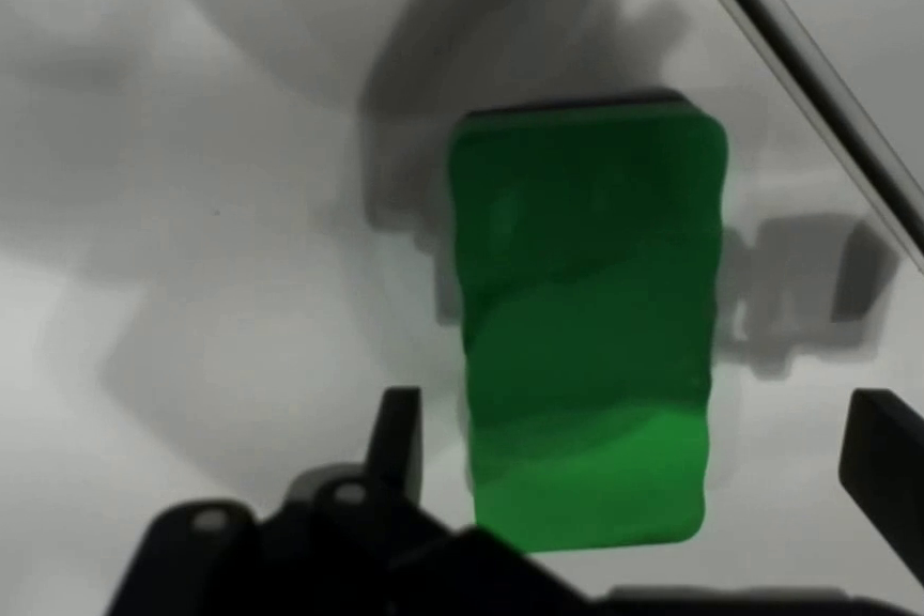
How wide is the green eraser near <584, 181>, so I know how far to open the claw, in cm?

5.0

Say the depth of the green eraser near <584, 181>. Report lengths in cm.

14.7

